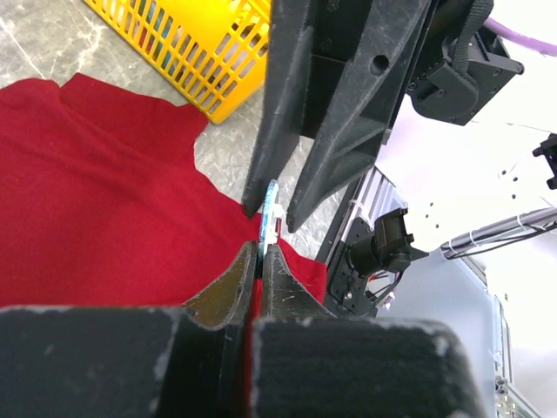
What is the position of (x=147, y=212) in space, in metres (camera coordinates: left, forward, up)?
(0.169, 0.444, -0.002)

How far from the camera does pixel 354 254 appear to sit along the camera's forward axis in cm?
61.9

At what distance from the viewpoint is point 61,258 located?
0.368 meters

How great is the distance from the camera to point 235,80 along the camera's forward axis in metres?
0.497

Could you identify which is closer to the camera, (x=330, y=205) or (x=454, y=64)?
(x=454, y=64)

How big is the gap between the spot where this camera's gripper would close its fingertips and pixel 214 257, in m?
0.339

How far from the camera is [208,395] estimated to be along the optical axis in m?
0.054

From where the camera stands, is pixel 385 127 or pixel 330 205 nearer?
pixel 385 127

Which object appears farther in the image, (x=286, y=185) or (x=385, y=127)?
(x=286, y=185)

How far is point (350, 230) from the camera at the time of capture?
673 mm

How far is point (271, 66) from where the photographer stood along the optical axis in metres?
0.155

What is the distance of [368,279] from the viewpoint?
635 mm

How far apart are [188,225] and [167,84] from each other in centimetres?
25.4

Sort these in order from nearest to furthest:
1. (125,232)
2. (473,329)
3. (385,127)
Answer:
(385,127) < (125,232) < (473,329)

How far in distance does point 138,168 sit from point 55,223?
4.90 inches

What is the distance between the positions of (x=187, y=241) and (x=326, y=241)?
271 millimetres

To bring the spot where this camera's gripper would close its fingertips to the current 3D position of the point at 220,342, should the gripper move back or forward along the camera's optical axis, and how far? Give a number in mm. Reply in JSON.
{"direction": "back", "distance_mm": 104}

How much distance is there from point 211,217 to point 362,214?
35.6 cm

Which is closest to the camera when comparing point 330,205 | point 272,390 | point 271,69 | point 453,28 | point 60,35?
point 272,390

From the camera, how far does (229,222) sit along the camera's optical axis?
1.683 feet

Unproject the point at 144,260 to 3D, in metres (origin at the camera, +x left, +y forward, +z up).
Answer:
(0.164, 0.418, -0.061)

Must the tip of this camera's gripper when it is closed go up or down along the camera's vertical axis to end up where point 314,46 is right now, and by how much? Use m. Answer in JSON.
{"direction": "up", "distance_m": 0.102}

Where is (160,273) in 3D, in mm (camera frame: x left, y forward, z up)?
(145, 423, -78)

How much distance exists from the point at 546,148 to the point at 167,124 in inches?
19.71

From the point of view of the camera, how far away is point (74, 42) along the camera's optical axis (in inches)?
19.38

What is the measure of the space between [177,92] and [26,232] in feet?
1.047

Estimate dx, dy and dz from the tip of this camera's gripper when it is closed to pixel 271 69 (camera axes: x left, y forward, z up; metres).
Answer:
(-0.003, 0.005, 0.082)
